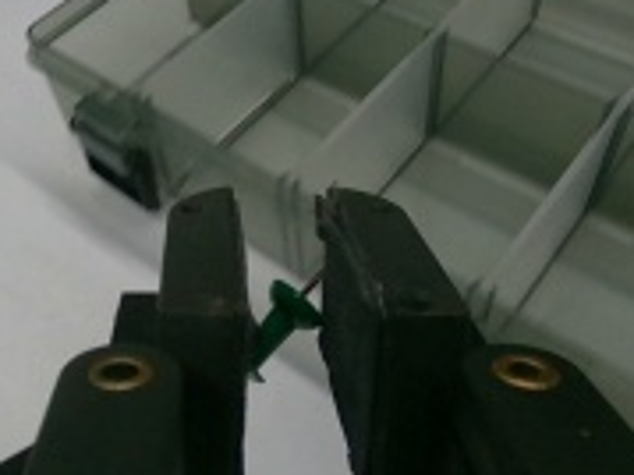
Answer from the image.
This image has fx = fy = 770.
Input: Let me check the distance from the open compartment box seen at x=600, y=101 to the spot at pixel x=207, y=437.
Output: Taking depth into account, the open compartment box seen at x=600, y=101 and the spot at pixel x=207, y=437 are 0.148 m apart.
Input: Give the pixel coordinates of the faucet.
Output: The camera can't see the faucet from here.
